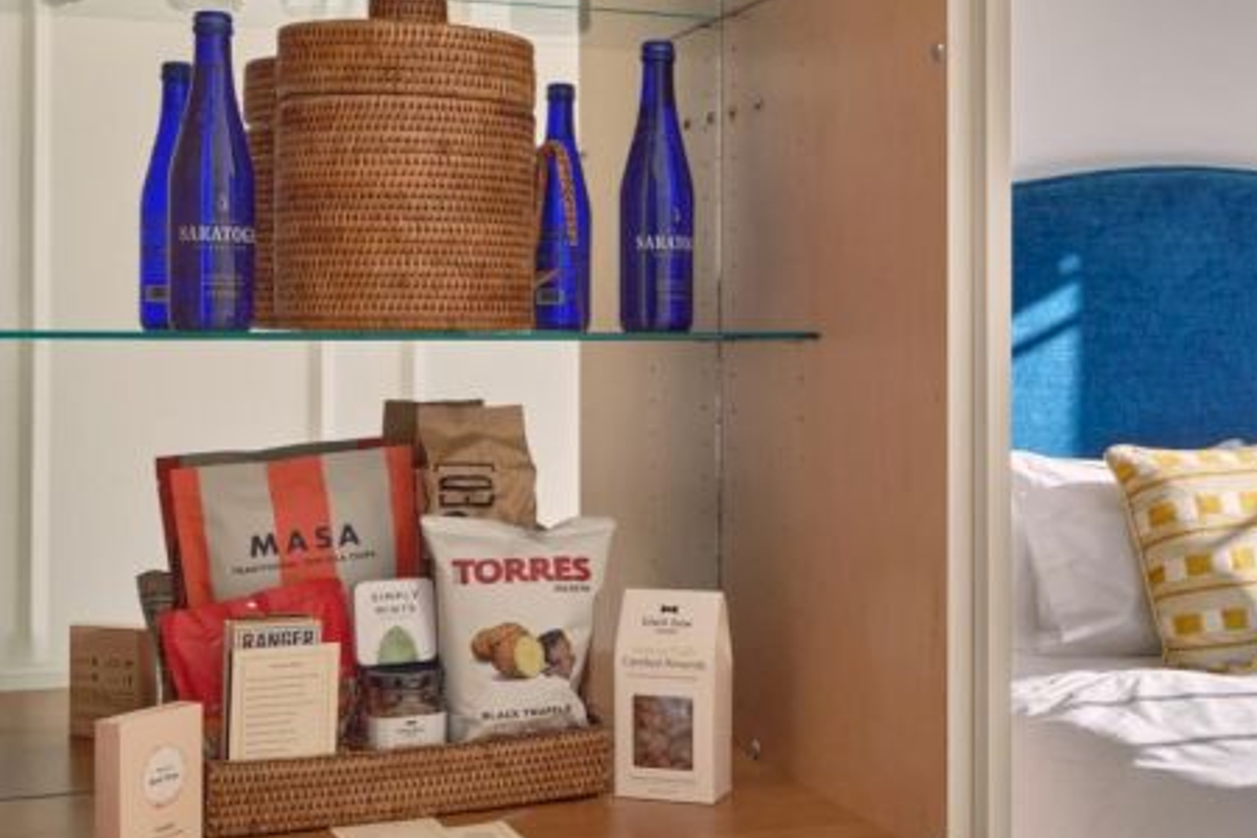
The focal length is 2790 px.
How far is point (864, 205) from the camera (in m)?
2.768
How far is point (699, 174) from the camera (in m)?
3.141
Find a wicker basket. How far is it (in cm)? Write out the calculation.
Position in the image: (403, 783)
Endpoints: (205, 805), (610, 761)
Size in pixels = √((610 − 205)² + (805 − 761)²) = 407 px
Actual size ≈ 39.6 cm
Distance = focal length × actual size / size in pixels = 2790 × 39.6 / 407 = 271.5 cm
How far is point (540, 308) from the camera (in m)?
2.911
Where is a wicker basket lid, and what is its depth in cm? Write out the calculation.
Position in the image: (406, 57)
Endpoints: (280, 48), (534, 62)
Size in pixels = √((534 − 280)² + (62 − 48)²) = 254 px
Actual size ≈ 25.0 cm
Distance = focal length × actual size / size in pixels = 2790 × 25.0 / 254 = 274.6 cm
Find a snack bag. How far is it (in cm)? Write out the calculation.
Position in the image: (289, 518)
Endpoints: (163, 526), (417, 506)
Size in pixels = √((417 − 163)² + (526 − 506)²) = 255 px
Actual size ≈ 25.4 cm
Distance = focal length × actual size / size in pixels = 2790 × 25.4 / 255 = 277.9 cm
